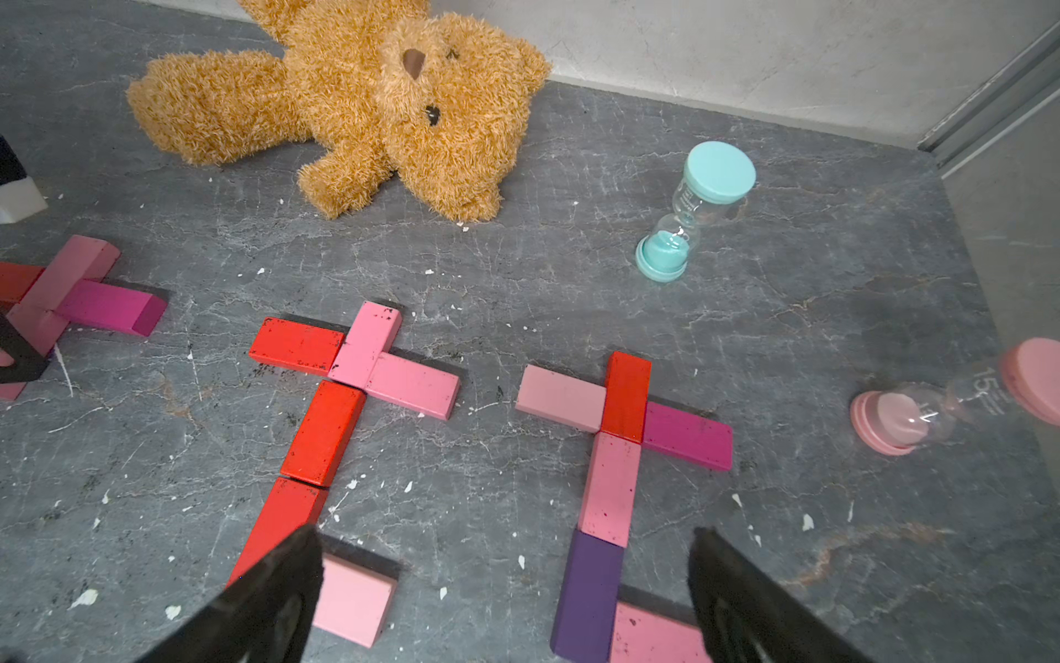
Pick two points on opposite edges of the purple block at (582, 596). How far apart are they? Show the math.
Real size ≈ 3.3 cm
Opposite edges: (560, 592), (616, 603)
Apparent size = √((616 - 560)² + (603 - 592)²) = 57 px
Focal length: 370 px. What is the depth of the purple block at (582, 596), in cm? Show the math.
Distance from the camera = focal length × real size / apparent size = 370 × 3.3 / 57 = 21.4 cm
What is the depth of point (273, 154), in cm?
35.4
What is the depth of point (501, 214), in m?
0.339
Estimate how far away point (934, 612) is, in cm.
23.3
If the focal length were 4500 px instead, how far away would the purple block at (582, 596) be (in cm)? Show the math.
Distance from the camera = focal length × real size / apparent size = 4500 × 3.3 / 57 = 260.5 cm
